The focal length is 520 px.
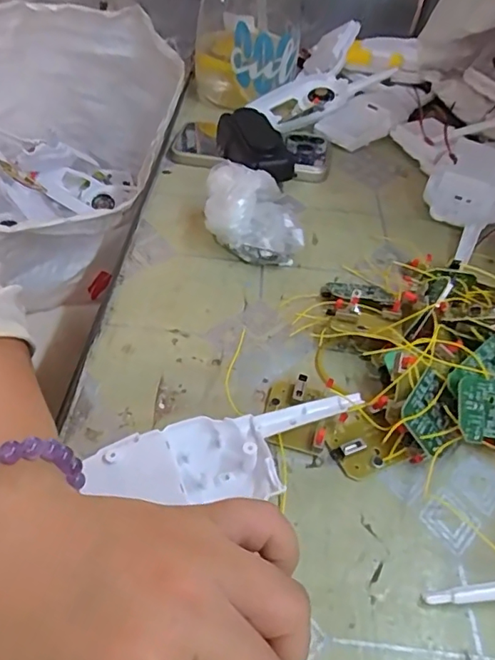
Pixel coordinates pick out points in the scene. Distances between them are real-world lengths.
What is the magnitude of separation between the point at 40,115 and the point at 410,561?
0.661 meters

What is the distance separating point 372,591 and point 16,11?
2.066 feet

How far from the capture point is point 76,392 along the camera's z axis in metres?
0.292

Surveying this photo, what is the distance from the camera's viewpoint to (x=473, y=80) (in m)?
0.520

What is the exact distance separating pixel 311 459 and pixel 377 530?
0.152 ft

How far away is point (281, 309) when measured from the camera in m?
0.356

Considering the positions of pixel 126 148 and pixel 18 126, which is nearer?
pixel 18 126

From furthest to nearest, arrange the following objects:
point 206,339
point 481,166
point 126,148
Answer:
point 126,148
point 481,166
point 206,339

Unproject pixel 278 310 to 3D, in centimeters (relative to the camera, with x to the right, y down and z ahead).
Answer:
(2.0, -1.3, 35.6)

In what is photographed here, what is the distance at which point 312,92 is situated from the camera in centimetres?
57.2

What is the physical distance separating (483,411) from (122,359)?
202 millimetres

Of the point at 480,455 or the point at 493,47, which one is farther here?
the point at 493,47

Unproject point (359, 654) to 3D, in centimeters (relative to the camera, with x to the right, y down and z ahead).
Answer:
(4.5, 13.3, 21.7)

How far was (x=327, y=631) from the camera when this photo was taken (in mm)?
222

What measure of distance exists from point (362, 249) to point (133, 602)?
1.082ft

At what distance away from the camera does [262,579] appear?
166mm

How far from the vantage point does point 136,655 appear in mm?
134

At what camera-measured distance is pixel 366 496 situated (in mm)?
270

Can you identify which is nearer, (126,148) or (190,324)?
(190,324)

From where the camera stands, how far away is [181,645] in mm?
143

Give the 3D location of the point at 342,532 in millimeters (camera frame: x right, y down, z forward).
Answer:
(45, 97, 254)

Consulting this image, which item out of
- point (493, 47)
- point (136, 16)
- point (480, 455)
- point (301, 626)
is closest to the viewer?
point (301, 626)

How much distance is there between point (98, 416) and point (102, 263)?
0.268 metres
